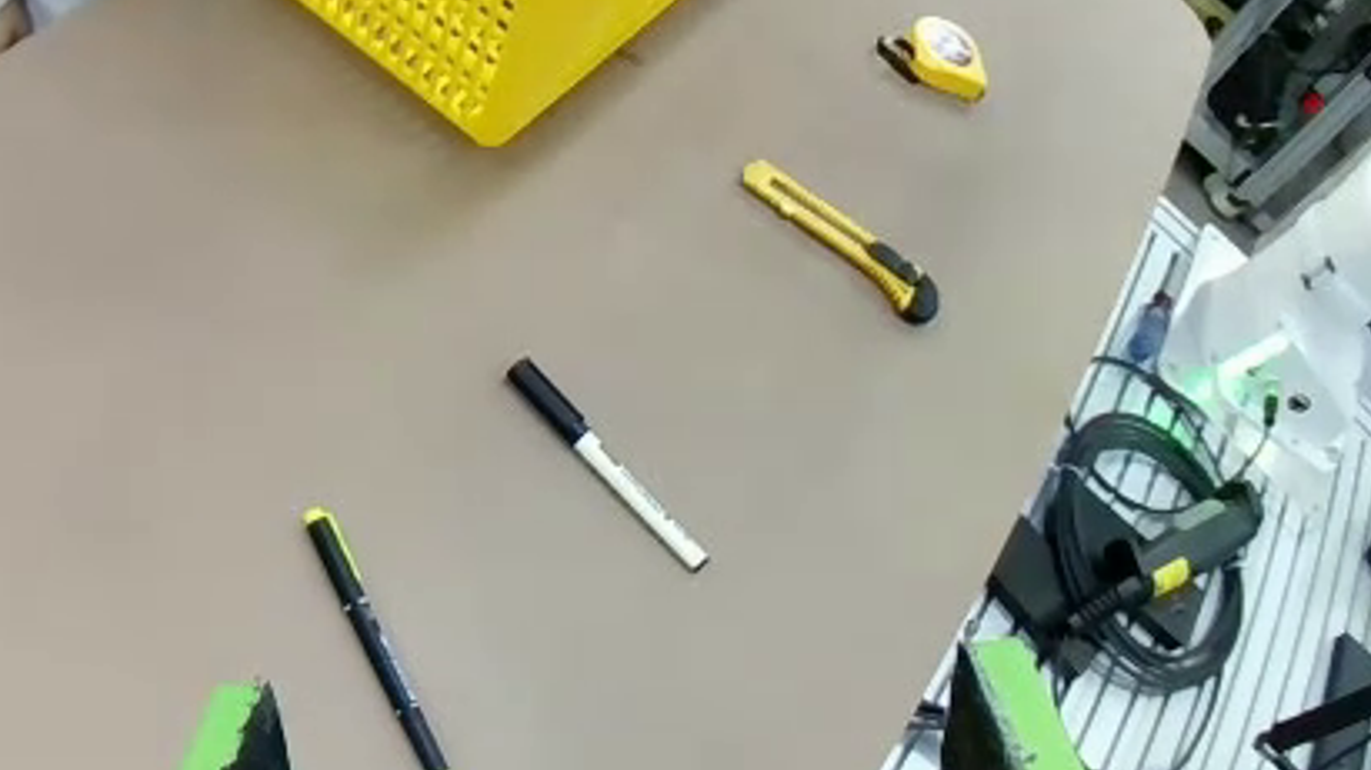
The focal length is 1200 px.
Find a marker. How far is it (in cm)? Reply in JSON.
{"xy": [525, 375], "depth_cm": 60.3}
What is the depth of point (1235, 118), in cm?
241.4
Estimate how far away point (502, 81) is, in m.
0.609
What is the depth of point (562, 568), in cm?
57.0
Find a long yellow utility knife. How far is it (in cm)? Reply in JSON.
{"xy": [832, 225], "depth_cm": 72.2}
